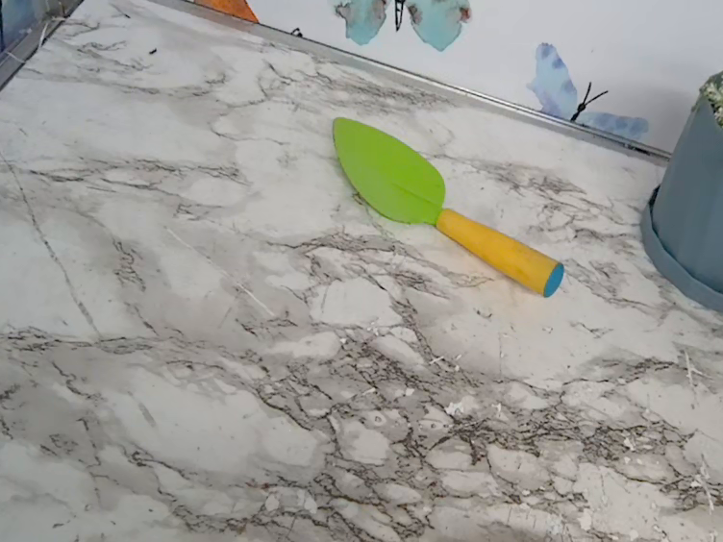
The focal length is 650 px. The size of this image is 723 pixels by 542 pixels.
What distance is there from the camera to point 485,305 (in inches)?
17.66

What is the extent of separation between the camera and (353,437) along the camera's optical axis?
37.4cm

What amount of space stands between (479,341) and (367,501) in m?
0.13

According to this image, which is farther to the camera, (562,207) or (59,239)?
(562,207)

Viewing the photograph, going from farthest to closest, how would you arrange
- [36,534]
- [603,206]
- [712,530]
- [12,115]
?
[603,206]
[12,115]
[712,530]
[36,534]

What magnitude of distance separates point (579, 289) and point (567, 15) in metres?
0.25

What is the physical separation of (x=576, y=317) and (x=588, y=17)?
0.911 feet

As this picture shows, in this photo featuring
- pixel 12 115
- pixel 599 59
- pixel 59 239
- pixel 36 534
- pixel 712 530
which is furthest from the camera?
pixel 599 59

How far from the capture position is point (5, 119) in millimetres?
493

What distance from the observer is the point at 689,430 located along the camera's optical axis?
403 millimetres

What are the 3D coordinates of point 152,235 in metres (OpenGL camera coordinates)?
(-0.128, 0.019, -0.448)

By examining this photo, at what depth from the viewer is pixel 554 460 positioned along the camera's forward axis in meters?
0.38

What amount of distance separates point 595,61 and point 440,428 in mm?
388

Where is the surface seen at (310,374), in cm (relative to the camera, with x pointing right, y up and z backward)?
(-2.7, -5.9, -39.8)

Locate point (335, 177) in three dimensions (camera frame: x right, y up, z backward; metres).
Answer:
(-0.015, 0.065, -0.509)

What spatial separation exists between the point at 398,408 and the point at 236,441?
3.66 inches

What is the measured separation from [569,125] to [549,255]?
174 millimetres

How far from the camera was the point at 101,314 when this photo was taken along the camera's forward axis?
40.6 cm

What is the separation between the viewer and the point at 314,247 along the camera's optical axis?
461mm

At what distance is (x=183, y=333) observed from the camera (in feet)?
1.32

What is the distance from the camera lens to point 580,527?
0.35m

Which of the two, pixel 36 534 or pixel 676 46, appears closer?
pixel 36 534

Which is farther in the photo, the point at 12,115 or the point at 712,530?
the point at 12,115
